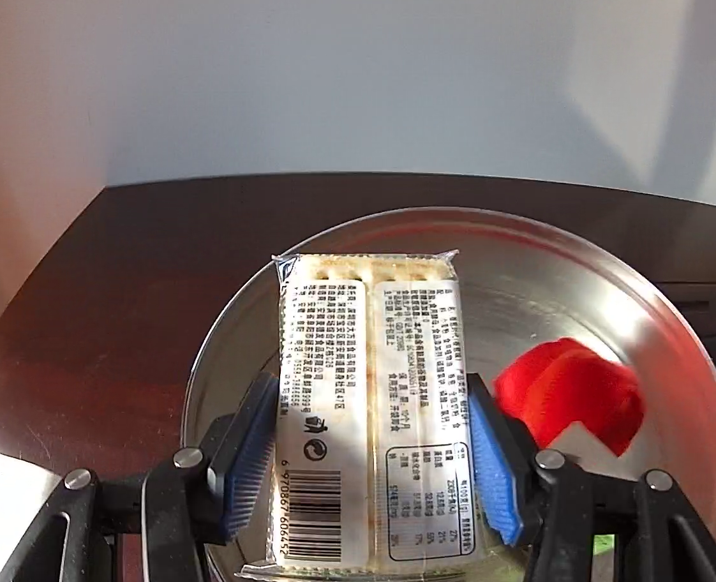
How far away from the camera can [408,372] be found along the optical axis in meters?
0.109

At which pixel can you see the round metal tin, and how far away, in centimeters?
(681,351), 16.4 centimeters

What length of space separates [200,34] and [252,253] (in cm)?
25.1

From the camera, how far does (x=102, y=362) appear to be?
244 millimetres

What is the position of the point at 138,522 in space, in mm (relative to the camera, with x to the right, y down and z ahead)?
(-47, 50, 64)

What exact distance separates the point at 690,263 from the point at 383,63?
1.306 ft

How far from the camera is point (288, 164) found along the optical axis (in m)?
0.438

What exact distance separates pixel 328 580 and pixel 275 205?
36.4cm

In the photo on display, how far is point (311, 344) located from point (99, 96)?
0.476m

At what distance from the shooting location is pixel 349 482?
0.094m

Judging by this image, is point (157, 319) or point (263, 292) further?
point (157, 319)

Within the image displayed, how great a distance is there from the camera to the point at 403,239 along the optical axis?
252 mm

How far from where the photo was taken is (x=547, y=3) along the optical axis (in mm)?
286

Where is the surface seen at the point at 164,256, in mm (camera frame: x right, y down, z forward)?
(-182, -32, 338)

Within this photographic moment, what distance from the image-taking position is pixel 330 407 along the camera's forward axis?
104mm

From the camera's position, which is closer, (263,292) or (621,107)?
(263,292)

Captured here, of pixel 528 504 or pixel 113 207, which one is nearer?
pixel 528 504

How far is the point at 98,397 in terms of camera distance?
0.728ft

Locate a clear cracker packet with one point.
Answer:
(362, 351)
